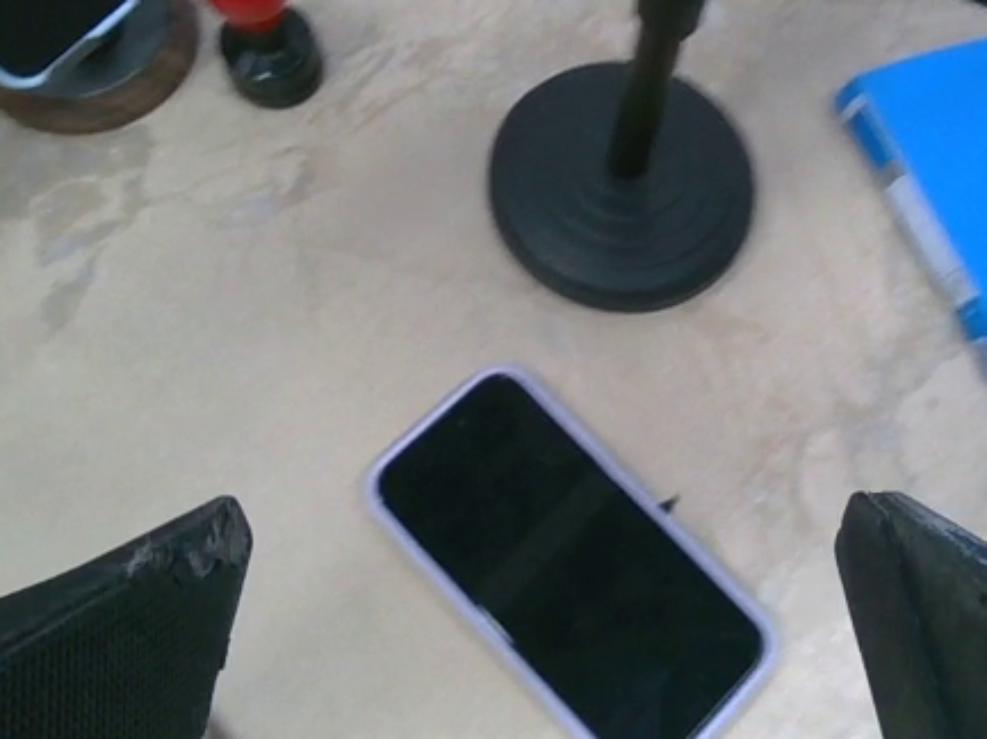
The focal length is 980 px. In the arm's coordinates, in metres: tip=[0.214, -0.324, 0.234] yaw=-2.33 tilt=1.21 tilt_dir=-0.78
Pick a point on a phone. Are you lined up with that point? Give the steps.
Phone: at (623, 626)
Spot straight below the gripper: (544, 645)
Gap right in the picture ~ 0.028 m
Gap up in the picture ~ 0.007 m
Picture right, in the arm's axes = (cos(yaw), sin(yaw)) = (cos(-2.33), sin(-2.33)) = (-0.688, -0.725)
Picture up, in the arm's axes = (-sin(yaw), cos(yaw)) = (0.725, -0.688)
Move = gap right * picture right + gap up * picture up = 0.028 * (-0.688, -0.725) + 0.007 * (0.725, -0.688) = (-0.014, -0.025) m
New position = tip + move = (0.214, -0.324) + (-0.014, -0.025) = (0.200, -0.349) m
Length of the move = sqrt((-0.014)**2 + (-0.025)**2) = 0.029 m
Lined up (within 0.02 m)? 0.029 >= 0.02, so no
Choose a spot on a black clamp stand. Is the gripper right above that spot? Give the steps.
Black clamp stand: at (623, 172)
Spot straight below the gripper: (544, 645)
Gap right in the picture ~ 0.026 m
Gap up in the picture ~ 0.180 m
Picture right, in the arm's axes = (cos(yaw), sin(yaw)) = (cos(-2.33), sin(-2.33)) = (-0.688, -0.725)
Picture up, in the arm's axes = (-sin(yaw), cos(yaw)) = (0.725, -0.688)
Move = gap right * picture right + gap up * picture up = 0.026 * (-0.688, -0.725) + 0.180 * (0.725, -0.688) = (0.113, -0.143) m
New position = tip + move = (0.214, -0.324) + (0.113, -0.143) = (0.327, -0.467) m
Length of the move = sqrt(0.113**2 + (-0.143)**2) = 0.182 m
Lined up (within 0.02 m)? 0.182 >= 0.02, so no
